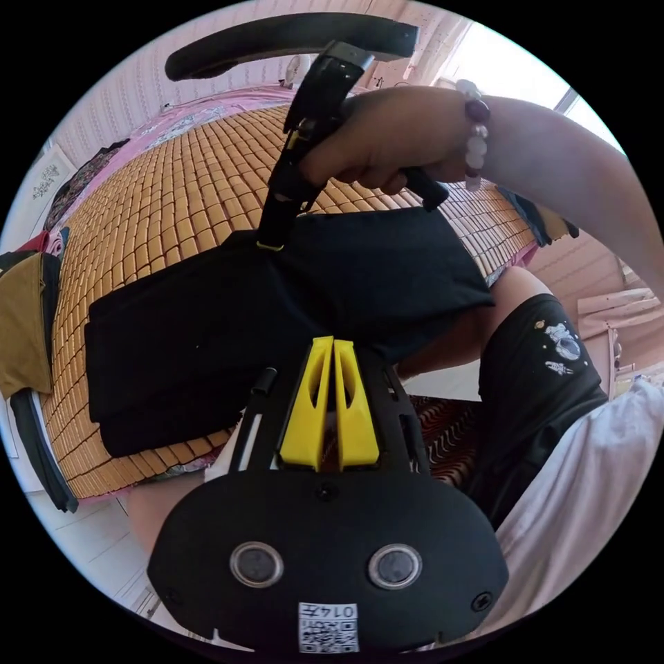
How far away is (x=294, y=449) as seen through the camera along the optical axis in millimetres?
61

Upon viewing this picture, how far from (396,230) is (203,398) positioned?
0.298m

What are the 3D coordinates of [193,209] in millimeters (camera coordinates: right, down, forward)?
(-211, -193, 207)

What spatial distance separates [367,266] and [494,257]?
1.021 ft

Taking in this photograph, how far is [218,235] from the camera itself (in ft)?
0.672

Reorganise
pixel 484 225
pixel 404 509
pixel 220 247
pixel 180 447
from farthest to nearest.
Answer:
pixel 484 225
pixel 220 247
pixel 180 447
pixel 404 509

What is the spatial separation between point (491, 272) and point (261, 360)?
0.410 m

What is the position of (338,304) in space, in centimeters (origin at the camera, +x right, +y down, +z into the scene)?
(0.4, -3.4, 19.1)

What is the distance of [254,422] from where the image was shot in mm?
69

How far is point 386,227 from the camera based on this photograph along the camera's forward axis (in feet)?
0.750

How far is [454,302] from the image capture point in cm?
22.0

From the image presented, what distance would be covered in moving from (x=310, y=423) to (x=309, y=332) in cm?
11.8

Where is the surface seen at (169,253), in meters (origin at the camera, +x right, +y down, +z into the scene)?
(-0.218, -0.113, 0.188)

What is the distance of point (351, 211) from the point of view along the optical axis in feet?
0.814

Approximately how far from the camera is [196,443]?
155mm

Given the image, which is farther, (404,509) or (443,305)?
(443,305)

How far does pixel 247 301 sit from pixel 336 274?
0.307 feet

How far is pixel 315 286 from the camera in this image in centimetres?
19.1

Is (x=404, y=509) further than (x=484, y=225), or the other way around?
(x=484, y=225)

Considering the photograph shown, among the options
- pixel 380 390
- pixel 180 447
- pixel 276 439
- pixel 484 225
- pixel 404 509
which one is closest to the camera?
pixel 404 509

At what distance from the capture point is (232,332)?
16.9 cm

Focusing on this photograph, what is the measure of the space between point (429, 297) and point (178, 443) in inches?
12.99

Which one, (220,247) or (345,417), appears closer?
(345,417)
